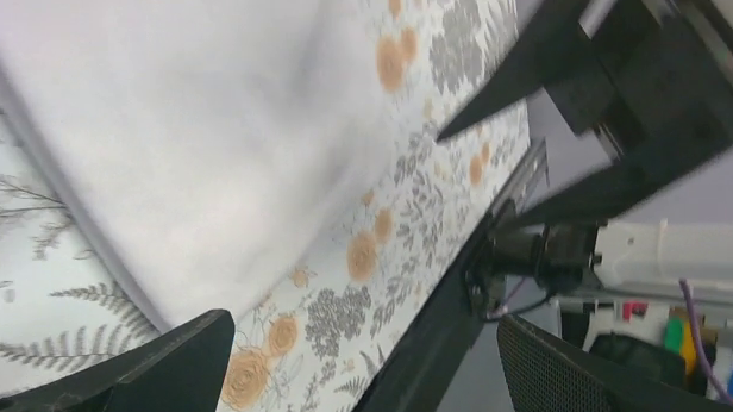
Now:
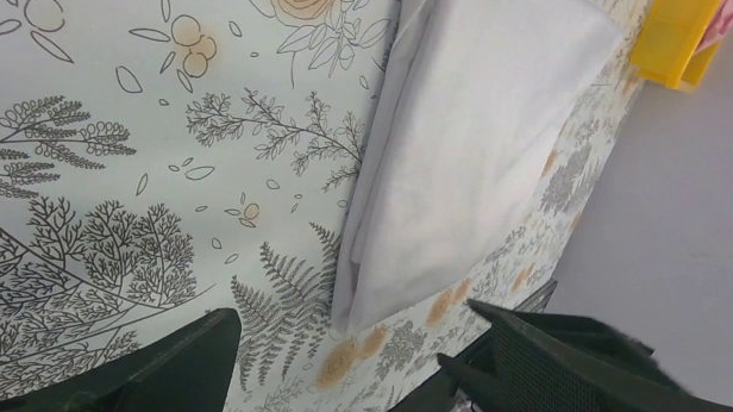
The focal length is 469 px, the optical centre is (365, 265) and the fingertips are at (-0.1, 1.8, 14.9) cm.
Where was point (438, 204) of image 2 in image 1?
[201, 190]
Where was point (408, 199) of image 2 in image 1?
[145, 210]
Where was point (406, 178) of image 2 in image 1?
[116, 196]
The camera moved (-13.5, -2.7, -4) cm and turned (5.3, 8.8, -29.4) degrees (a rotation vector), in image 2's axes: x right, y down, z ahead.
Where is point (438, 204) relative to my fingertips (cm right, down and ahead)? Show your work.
In image 1: (201, 190)
Lens distortion: small
Corrected for the turn = (201, 190) rotated by (-5.3, -8.8, 29.4) degrees = (173, 137)
Shift in x = 173 - 438 = -265 px
Pixels from centre = 173 - 365 = -192 px
Depth = (focal length * move right - pixels from centre * move ahead) / shift = (469 * (-13.5) - (-192) * (-4)) / (-265) = (-6331.5 - 768) / (-265) = -7099.5 / (-265) = 26.8 cm
Right of the camera = (x - centre x) * depth / focal length = (438 - 365) * 26.8 / 469 = 4.2 cm
Down from the camera = (y - centre y) * depth / focal length = (204 - 265) * 26.8 / 469 = -3.5 cm
Offset = (right, down, depth) - fingertips = (4.2, -3.5, 26.8) - (-0.1, 1.8, 14.9) = (4.3, -5.3, 11.9) cm
Would the fingertips close on that exact spot? no
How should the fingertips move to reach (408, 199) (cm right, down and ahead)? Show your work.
In image 1: (145, 210)
Lens distortion: small
Corrected for the turn = (145, 210) rotated by (-5.3, -8.8, 29.4) degrees = (108, 123)
Shift in x = 108 - 408 = -300 px
Pixels from centre = 108 - 365 = -257 px
Depth = (focal length * move right - pixels from centre * move ahead) / shift = (469 * (-13.5) - (-257) * (-4)) / (-300) = (-6331.5 - 1028) / (-300) = -7359.5 / (-300) = 24.5 cm
Right of the camera = (x - centre x) * depth / focal length = (408 - 365) * 24.5 / 469 = 2.2 cm
Down from the camera = (y - centre y) * depth / focal length = (199 - 265) * 24.5 / 469 = -3.4 cm
Offset = (right, down, depth) - fingertips = (2.2, -3.4, 24.5) - (-0.1, 1.8, 14.9) = (2.3, -5.2, 9.6) cm
Would the fingertips close on that exact spot? no
